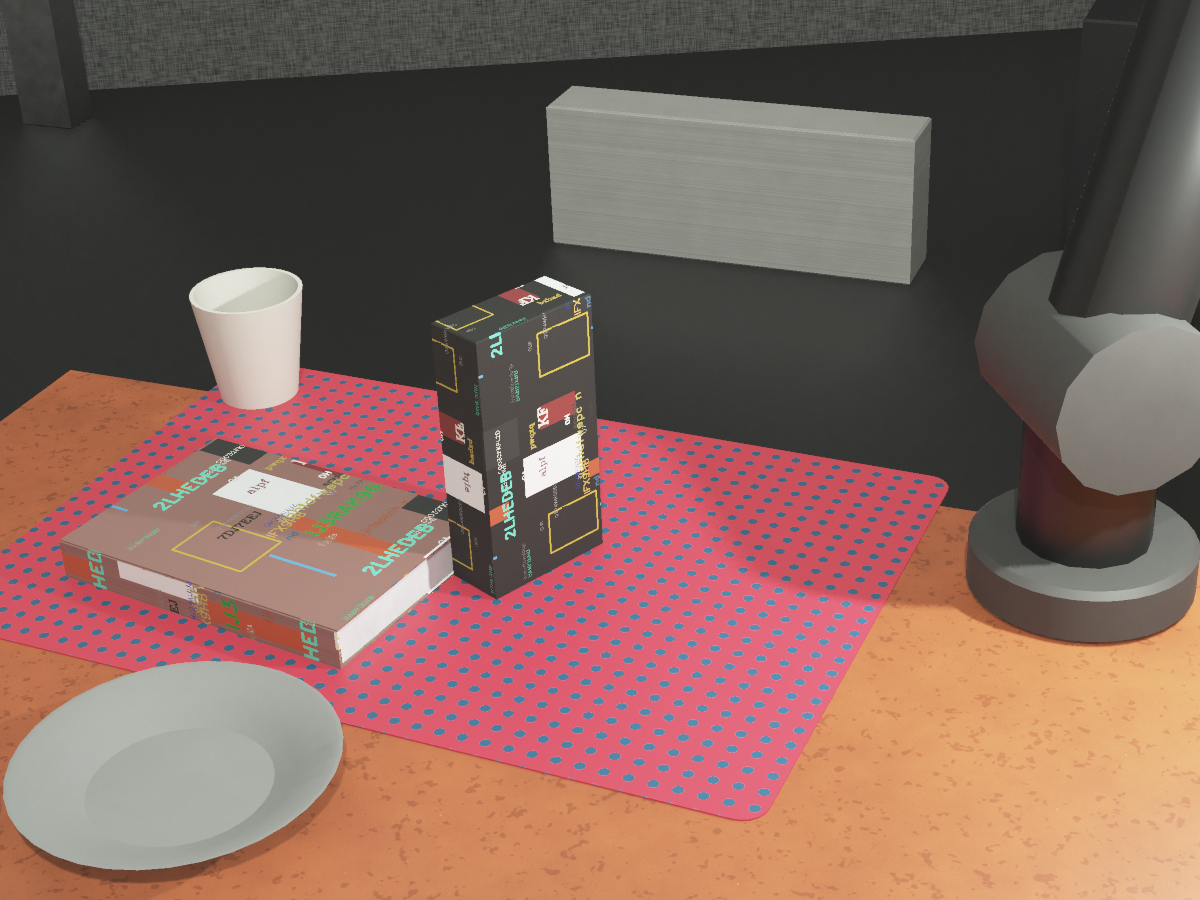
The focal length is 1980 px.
Question: what is distance of the book at (269, 550) to the camera
No need to be exact. Say it as you would aloud.
Answer: One hundred nineteen centimetres.

Question: Range to the box at (519, 434)? No need to be exact. Say it as you would aloud.
Answer: One hundred fourteen centimetres.

Question: Quick one: depth of the plate at (173, 765)? No need to be exact. Say it as you would aloud.
Answer: One hundred four centimetres.

